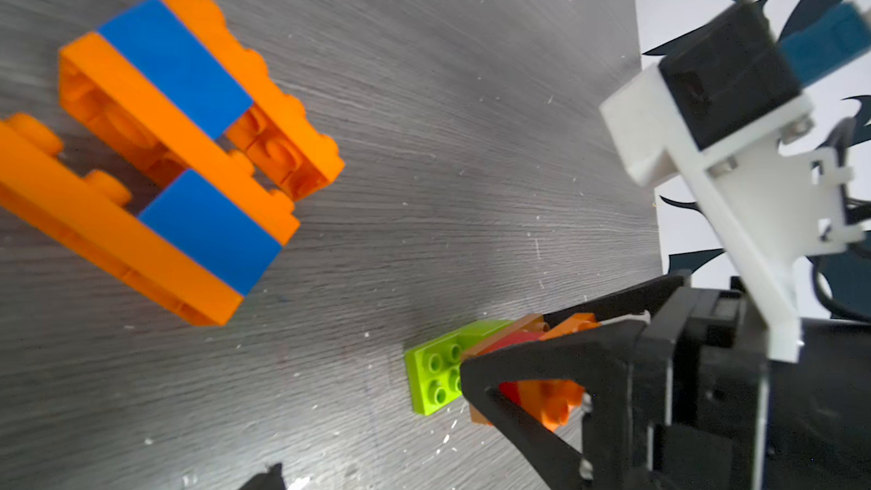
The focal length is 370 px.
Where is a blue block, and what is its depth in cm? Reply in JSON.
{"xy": [147, 33], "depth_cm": 9.8}
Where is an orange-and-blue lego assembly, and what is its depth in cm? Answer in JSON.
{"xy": [162, 83], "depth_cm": 9.9}
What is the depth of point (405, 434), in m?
0.189
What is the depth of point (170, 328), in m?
0.122
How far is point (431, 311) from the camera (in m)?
0.209
